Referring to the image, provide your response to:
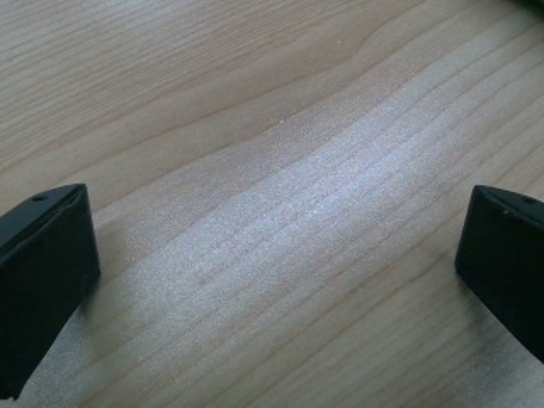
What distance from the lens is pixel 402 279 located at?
9.9 centimetres

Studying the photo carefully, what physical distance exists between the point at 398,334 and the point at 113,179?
0.09m

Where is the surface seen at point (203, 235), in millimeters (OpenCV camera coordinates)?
(-19, 9, 101)

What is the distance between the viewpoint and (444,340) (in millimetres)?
93

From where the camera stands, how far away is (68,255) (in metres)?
0.07

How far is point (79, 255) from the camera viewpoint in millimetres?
76

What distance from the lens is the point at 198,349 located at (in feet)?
0.29

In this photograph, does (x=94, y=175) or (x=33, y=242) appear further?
(x=94, y=175)

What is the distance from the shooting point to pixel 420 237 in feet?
0.34

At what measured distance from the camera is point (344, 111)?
11.8cm

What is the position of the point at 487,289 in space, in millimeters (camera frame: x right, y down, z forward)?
(45, 18, 79)

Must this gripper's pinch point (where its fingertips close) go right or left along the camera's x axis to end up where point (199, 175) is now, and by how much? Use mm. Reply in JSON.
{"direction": "left", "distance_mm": 25}

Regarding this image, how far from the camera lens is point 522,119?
121 mm

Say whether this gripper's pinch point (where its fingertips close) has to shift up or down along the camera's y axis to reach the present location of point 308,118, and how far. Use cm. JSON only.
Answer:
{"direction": "up", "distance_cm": 2.9}

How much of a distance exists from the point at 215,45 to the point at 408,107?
0.07 meters

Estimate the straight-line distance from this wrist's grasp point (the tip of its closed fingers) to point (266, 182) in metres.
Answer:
0.01

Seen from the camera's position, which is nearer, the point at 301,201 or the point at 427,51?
the point at 301,201

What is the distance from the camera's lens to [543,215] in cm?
6.8

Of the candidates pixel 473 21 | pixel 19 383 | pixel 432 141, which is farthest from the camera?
pixel 473 21

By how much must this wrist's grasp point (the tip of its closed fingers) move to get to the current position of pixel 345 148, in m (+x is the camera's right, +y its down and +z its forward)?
(0.018, -0.019, 0.001)

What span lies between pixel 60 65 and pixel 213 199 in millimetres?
72

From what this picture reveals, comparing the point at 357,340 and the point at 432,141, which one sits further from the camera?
the point at 432,141

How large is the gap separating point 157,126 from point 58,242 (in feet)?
0.18

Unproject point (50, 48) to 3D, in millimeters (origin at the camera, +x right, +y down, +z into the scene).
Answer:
(-76, -53, 122)

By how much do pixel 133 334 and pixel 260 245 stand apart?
0.04 meters

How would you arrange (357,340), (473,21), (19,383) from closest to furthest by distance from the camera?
(19,383), (357,340), (473,21)

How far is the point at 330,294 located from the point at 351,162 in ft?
0.13
